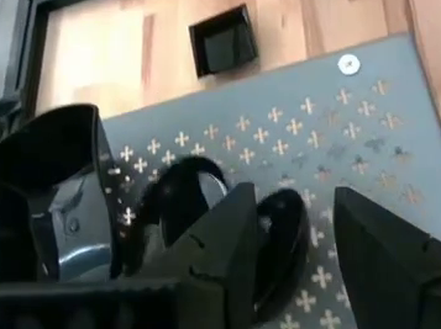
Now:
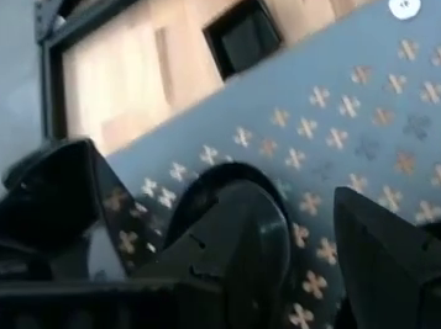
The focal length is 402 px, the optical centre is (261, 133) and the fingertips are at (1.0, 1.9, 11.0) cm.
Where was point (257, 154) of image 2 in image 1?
[219, 146]
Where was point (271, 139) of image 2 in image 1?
[232, 137]
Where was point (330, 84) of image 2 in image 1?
[285, 107]
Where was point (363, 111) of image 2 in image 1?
[303, 132]
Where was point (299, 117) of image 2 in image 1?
[257, 126]
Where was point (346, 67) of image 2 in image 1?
[299, 97]
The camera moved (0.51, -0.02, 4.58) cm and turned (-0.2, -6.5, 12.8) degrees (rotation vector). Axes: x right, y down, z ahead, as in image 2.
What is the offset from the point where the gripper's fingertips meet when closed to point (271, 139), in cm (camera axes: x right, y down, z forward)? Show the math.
Match in image 1: (232, 137)
Lens distortion: small
With the camera's turn undone = (232, 137) rotated by (0.2, 6.5, -12.8) degrees = (279, 137)
Shift in x = 279 - 271 = 8 px, too small to triangulate
Depth by eye ~ 14.3 cm
Right of the camera = (x - centre x) * depth / focal length = (271 - 261) * 14.3 / 402 = 0.4 cm
Down from the camera = (y - centre y) * depth / focal length = (139 - 133) * 14.3 / 402 = 0.2 cm
From the fingertips = (right, down, depth) - fingertips = (0.4, 0.2, 14.3) - (1.0, 1.9, 11.0) = (-0.6, -1.7, 3.3) cm
Between the fingers? no
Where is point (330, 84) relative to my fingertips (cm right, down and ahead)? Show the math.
Match in image 1: (285, 107)
Lens distortion: small, but there's too little parallax to triangulate reliably
Depth by eye ~ 13.6 cm
Right of the camera = (x - centre x) * depth / focal length = (330 - 261) * 13.6 / 402 = 2.3 cm
Down from the camera = (y - centre y) * depth / focal length = (84 - 133) * 13.6 / 402 = -1.7 cm
From the fingertips = (right, down, depth) - fingertips = (2.3, -1.7, 13.6) - (1.0, 1.9, 11.0) = (1.3, -3.6, 2.6) cm
Between the fingers? no
